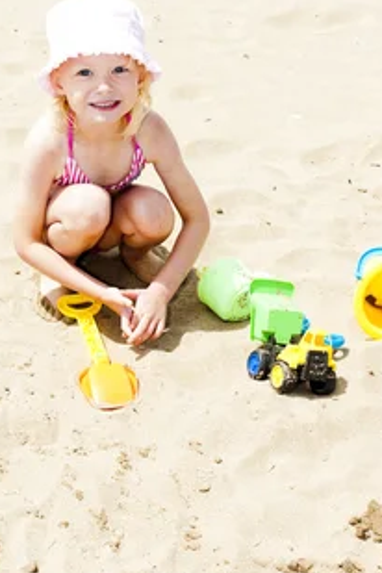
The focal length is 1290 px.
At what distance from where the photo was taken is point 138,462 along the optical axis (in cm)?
312

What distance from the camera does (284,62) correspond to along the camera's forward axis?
5195 mm

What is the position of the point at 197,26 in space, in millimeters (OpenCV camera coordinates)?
(29, -1103, 5428)

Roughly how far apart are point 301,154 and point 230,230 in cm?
59

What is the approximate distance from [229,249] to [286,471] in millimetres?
1045

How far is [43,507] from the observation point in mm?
2962

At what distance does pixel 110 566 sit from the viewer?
283 cm

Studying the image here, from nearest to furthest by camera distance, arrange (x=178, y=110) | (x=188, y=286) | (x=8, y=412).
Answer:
1. (x=8, y=412)
2. (x=188, y=286)
3. (x=178, y=110)

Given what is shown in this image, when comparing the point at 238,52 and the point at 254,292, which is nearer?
the point at 254,292

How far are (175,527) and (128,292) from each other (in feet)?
2.87

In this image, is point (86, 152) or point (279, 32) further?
point (279, 32)

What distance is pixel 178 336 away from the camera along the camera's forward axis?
3.62 m

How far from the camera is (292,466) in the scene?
124 inches

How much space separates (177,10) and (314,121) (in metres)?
1.13

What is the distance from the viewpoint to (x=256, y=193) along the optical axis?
4257mm

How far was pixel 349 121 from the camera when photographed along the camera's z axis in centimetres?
475

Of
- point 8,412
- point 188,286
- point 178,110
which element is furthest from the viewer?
point 178,110

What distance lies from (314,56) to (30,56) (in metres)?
1.16

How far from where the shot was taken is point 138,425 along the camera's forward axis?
10.6 ft

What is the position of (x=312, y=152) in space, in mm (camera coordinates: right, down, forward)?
(426, -469, 4527)

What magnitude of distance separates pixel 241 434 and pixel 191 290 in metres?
0.73

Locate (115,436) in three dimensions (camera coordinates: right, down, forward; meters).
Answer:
(-0.19, 0.37, 3.20)
